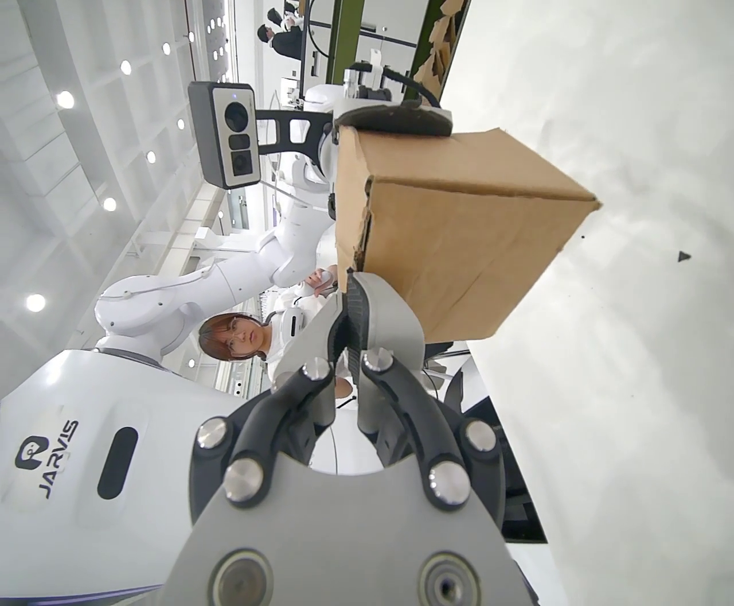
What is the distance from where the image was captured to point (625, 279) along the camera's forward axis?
0.667 feet

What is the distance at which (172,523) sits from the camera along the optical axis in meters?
0.271

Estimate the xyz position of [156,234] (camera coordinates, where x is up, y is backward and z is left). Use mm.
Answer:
(1038, -4772, 3585)

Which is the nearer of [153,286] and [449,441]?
[449,441]

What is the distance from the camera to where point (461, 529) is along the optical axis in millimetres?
49

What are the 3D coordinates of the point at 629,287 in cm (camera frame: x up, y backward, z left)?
(0.4, -20.1, -21.5)

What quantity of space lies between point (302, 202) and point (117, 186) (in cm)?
532.0

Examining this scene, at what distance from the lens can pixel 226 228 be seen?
230.86 inches

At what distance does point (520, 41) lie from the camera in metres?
0.296

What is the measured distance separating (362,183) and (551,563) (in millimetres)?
805

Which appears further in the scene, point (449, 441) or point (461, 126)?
point (461, 126)

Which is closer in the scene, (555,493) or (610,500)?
(610,500)

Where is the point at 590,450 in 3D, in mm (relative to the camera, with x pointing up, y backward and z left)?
(-141, -227, -209)

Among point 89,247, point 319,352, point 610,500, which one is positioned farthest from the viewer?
point 89,247

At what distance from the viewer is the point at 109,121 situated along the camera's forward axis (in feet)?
12.019

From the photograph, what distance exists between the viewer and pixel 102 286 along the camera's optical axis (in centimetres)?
391.5

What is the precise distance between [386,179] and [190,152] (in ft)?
23.530

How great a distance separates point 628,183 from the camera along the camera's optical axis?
0.652 feet

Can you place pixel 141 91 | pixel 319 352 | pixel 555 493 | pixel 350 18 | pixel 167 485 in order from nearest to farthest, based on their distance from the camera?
pixel 319 352, pixel 555 493, pixel 167 485, pixel 350 18, pixel 141 91

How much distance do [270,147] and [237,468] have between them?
24.5 centimetres

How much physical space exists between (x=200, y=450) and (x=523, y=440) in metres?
0.362

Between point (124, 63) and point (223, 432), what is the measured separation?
6.049 meters

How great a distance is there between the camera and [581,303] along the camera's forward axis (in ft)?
0.791
